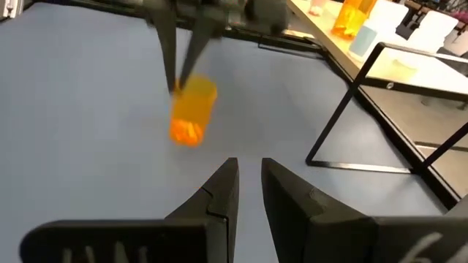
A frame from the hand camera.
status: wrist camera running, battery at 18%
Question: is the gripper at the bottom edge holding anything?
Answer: no, the black jaws at the bottom look empty.

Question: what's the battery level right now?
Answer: 18%

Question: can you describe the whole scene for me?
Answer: the view looks over a plain blue-grey surface, with black gripper jaws poking in from the bottom. near the top, another dark gripper seems to have hold of a blurry orange and yellow item. at the upper right there's a black metal frame with white and orange cups or containers by it.

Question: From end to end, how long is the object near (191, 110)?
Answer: 7.3cm.

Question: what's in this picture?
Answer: a blurry orange and yellow object hangs from a dark gripper over a blue-grey surface, with a black-framed rack of cups or containers at the upper right.

